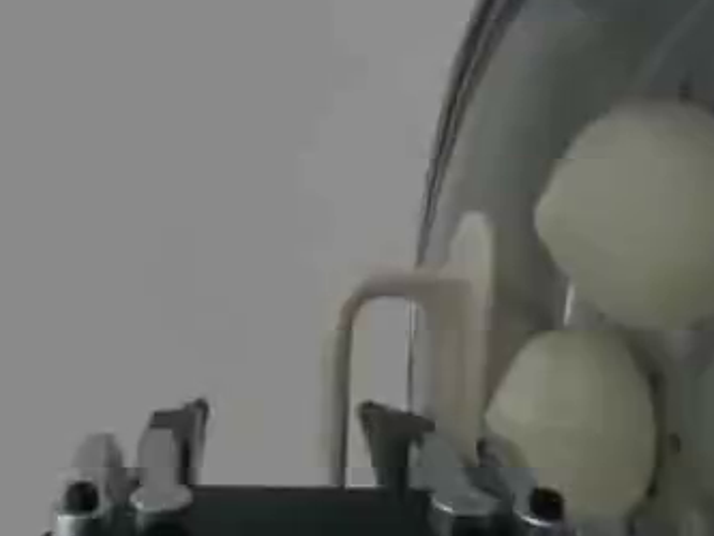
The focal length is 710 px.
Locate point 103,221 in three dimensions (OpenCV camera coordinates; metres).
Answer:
(-0.194, -0.035, 0.522)

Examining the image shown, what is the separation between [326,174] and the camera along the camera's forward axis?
21.67 inches

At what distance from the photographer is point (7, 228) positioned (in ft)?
1.673

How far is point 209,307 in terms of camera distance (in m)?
0.532

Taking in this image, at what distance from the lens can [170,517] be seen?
12.8 centimetres

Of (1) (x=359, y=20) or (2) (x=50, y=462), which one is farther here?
(1) (x=359, y=20)

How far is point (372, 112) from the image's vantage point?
0.559 meters

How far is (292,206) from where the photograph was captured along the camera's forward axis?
545 mm

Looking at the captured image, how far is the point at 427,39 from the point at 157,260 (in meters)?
0.276

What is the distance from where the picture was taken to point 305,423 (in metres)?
0.538

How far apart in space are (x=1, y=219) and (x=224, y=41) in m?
0.221

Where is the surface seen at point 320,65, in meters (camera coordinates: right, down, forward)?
(-0.030, -0.159, 0.554)

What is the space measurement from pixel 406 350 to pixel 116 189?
0.255 meters

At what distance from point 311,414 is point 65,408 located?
0.613 feet

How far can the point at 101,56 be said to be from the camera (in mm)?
526

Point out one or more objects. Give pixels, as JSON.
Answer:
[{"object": "glass", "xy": [571, 412]}, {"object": "beige bar handle", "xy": [389, 284]}]
